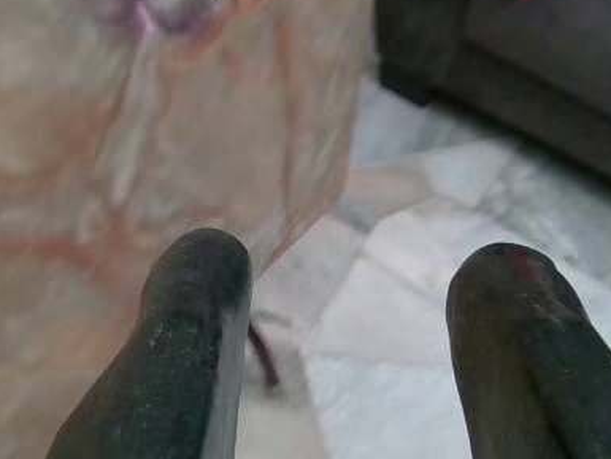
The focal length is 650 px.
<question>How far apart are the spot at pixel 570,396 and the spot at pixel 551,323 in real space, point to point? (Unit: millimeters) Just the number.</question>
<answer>14</answer>
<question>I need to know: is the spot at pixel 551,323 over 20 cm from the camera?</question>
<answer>no</answer>
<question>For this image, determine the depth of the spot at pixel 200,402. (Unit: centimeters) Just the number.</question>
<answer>6.2</answer>
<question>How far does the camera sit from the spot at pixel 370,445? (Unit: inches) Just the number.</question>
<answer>35.9</answer>
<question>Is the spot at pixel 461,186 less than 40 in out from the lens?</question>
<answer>no</answer>
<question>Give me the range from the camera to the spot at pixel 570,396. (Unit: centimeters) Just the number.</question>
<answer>6.5</answer>
